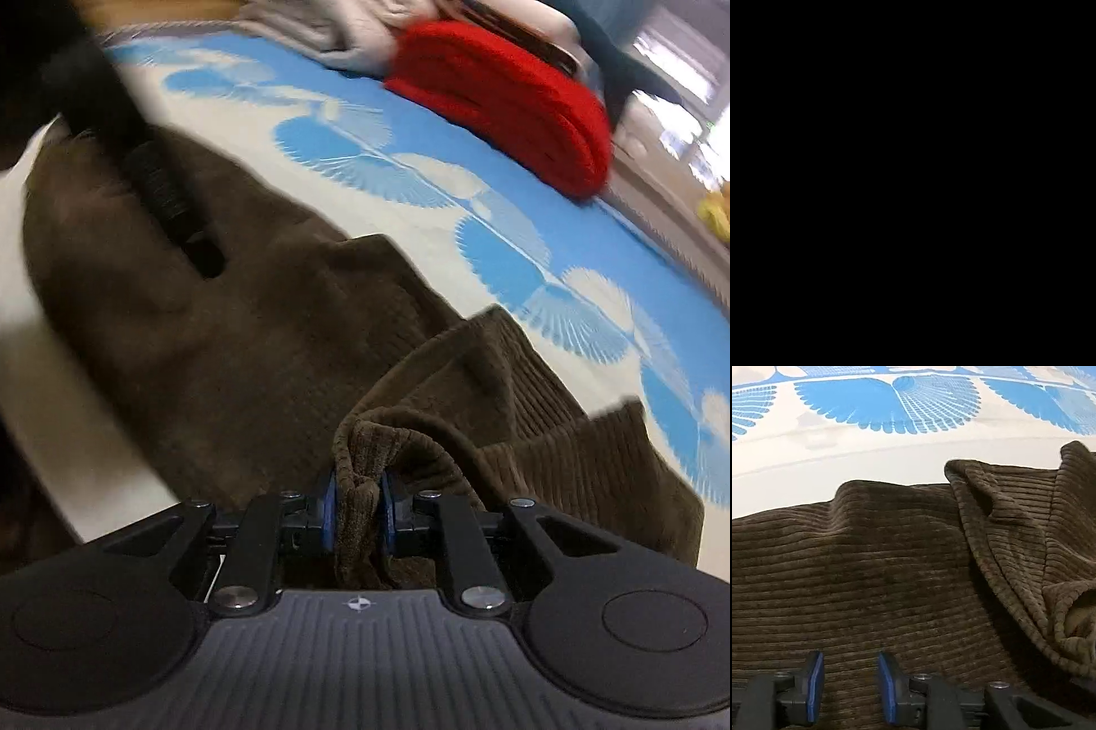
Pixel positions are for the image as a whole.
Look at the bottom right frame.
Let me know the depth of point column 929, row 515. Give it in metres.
roughly 0.249 metres

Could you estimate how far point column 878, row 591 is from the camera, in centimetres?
roughly 22.0 centimetres

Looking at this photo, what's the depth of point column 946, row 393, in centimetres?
roughly 49.7 centimetres

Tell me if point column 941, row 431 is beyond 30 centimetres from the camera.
yep

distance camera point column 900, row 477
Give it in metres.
roughly 0.361 metres

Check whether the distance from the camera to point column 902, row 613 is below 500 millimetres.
yep

